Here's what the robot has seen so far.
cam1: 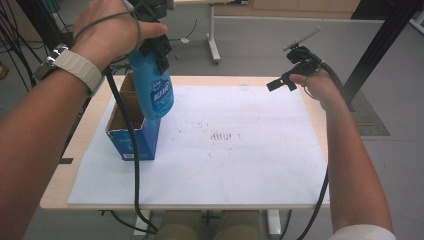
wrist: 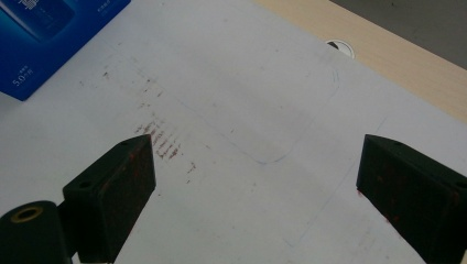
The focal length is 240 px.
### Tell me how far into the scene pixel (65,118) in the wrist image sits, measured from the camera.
The depth of pixel (65,118) in the wrist image is 39.5 cm.

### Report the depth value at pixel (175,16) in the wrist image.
The z-distance from the camera to pixel (175,16) in the wrist image is 43.9 cm.

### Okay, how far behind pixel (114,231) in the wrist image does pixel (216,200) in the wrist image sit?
Seen from the camera, pixel (216,200) in the wrist image lies further off than pixel (114,231) in the wrist image by about 26.3 cm.

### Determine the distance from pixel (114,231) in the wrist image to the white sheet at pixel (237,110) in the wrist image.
The vector from pixel (114,231) in the wrist image to the white sheet at pixel (237,110) in the wrist image has a length of 31.0 cm.

